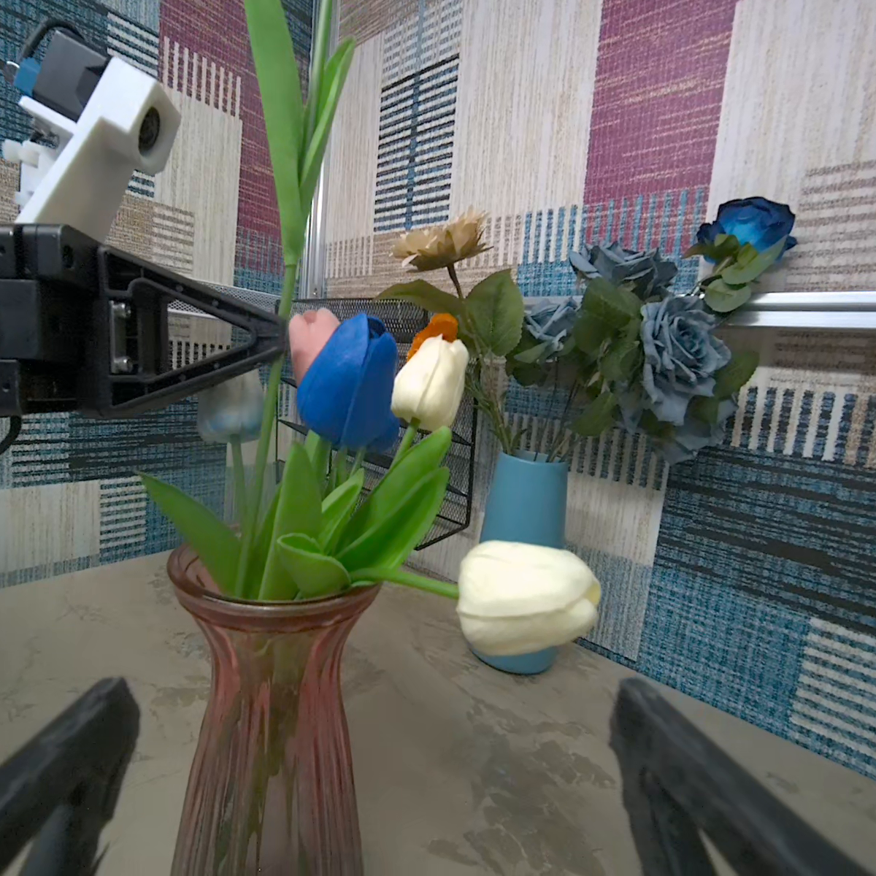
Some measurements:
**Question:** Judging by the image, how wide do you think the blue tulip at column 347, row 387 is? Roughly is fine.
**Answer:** 0.03 m

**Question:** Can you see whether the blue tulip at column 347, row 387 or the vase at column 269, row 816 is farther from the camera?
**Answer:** the vase

